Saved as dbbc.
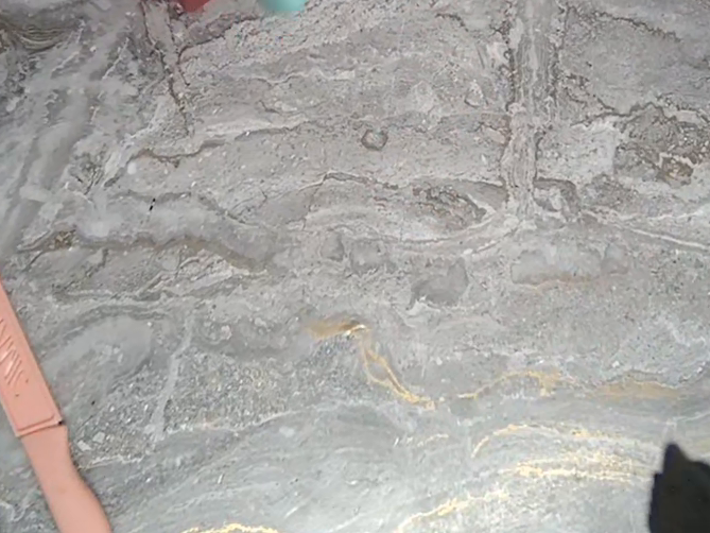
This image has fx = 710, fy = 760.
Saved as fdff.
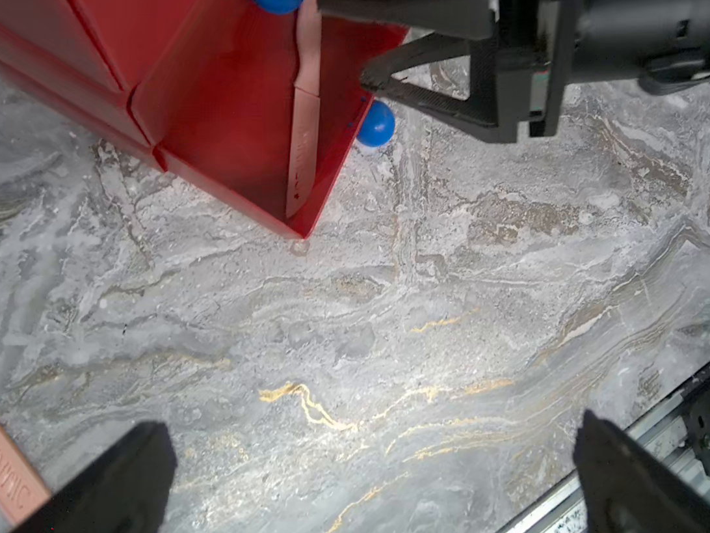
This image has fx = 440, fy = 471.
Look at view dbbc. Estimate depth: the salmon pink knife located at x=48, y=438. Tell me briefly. About 33.2 cm.
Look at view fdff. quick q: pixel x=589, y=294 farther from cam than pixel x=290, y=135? yes
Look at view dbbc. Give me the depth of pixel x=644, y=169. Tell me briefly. The depth is 40.8 cm.
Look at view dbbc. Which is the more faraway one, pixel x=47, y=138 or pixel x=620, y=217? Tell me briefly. Pixel x=620, y=217.
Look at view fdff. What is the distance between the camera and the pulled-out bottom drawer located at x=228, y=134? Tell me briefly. Estimated at 29.5 cm.
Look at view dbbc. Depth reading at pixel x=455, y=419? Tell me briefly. It's about 38.0 cm away.
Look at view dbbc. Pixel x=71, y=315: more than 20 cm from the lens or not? yes
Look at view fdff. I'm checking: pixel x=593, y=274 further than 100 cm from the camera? no
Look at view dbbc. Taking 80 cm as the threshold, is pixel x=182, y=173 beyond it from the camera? no
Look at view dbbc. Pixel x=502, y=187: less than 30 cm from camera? no
